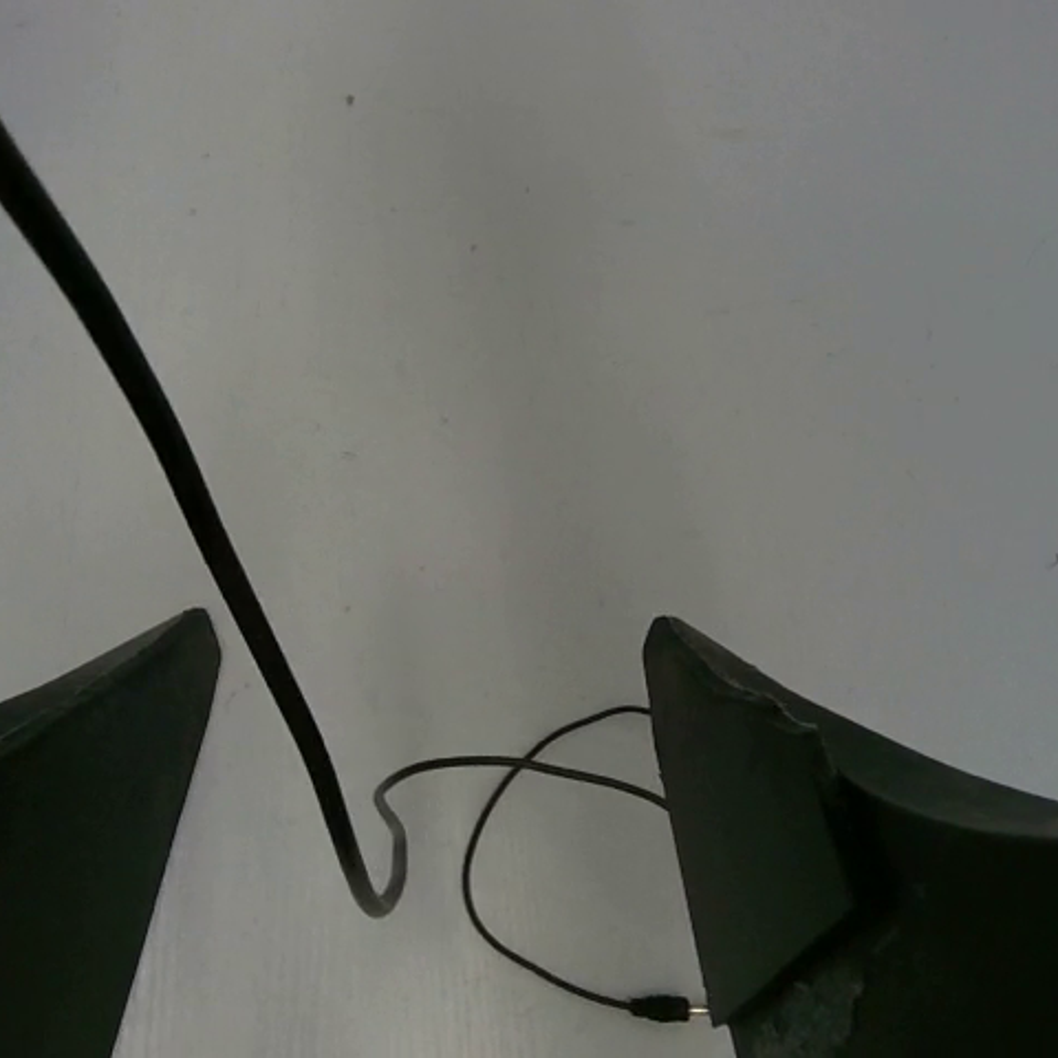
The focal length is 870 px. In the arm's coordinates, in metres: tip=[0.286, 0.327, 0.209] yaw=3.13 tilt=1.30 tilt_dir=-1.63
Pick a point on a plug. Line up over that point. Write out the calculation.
Plug: pixel (653, 1010)
Spot straight below the gripper: (362, 787)
Gap right in the image ~ 0.106 m
Gap up in the image ~ -0.075 m
Image right, in the arm's axes = (cos(yaw), sin(yaw)) = (cos(3.13), sin(3.13)) = (-1.000, 0.012)
Image up, in the arm's axes = (-sin(yaw), cos(yaw)) = (-0.012, -1.000)
Move = gap right * image right + gap up * image up = 0.106 * (-1.000, 0.012) + (-0.075) * (-0.012, -1.000) = (-0.105, 0.076) m
New position = tip + move = (0.286, 0.327) + (-0.105, 0.076) = (0.181, 0.403) m
Length of the move = sqrt((-0.105)**2 + 0.076**2) = 0.130 m
Lined up before the move (within 0.02 m)? 0.130 >= 0.02, so no
